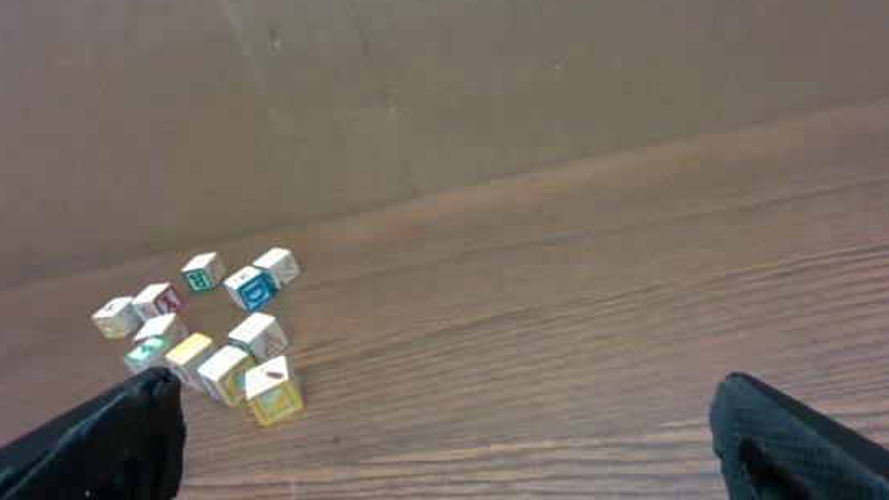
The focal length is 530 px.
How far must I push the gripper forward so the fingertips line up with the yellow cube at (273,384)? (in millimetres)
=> 207
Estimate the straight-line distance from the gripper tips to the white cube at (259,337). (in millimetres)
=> 379
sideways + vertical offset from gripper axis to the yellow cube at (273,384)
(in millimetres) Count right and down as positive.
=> -130, 194
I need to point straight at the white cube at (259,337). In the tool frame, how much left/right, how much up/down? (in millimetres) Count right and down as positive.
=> -165, 206
